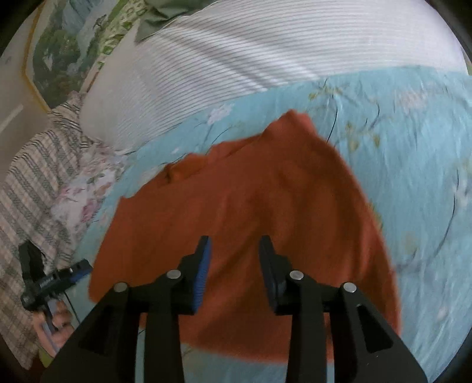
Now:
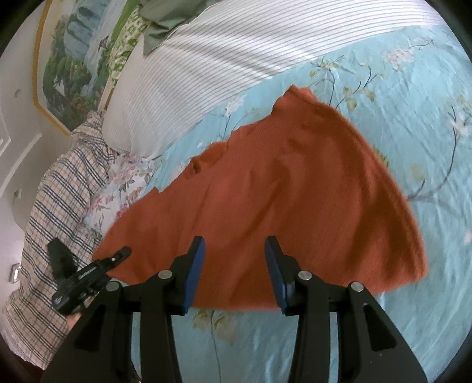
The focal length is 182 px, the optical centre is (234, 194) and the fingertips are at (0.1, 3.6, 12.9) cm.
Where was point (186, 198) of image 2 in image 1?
[156, 211]
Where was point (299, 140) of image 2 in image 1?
[288, 174]
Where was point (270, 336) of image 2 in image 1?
[241, 380]
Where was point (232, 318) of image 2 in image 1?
[201, 356]
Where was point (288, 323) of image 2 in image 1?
[260, 371]
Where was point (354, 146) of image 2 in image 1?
[349, 195]
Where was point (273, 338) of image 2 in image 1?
[243, 382]
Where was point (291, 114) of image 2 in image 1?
[285, 142]
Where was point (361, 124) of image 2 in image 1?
[361, 171]
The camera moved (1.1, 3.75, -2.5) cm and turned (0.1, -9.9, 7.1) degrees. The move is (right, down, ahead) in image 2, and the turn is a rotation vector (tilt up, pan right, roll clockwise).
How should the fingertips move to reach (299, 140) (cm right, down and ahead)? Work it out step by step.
Match in image 1: (288, 174)
Lens distortion: too large to triangulate
Estimated depth ~ 20.7 cm
Right of the camera ~ 8.1 cm
Down from the camera ~ -6.7 cm
Offset = (right, down, depth) - fingertips = (8.1, -6.7, 20.7) - (0.1, 3.6, 12.9) = (8.0, -10.3, 7.8) cm
If I closed now, would that point be between the fingertips? no
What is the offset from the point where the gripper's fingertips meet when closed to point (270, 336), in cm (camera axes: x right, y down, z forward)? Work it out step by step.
Match in image 1: (241, 380)
Lens distortion: too large to triangulate
Estimated depth ~ 11.3 cm
Right of the camera ~ 3.0 cm
Down from the camera ~ 11.6 cm
Offset = (right, down, depth) - fingertips = (3.0, 11.6, 11.3) - (0.1, 3.6, 12.9) = (2.9, 8.0, -1.6) cm
If I closed now, would that point be between the fingertips? no
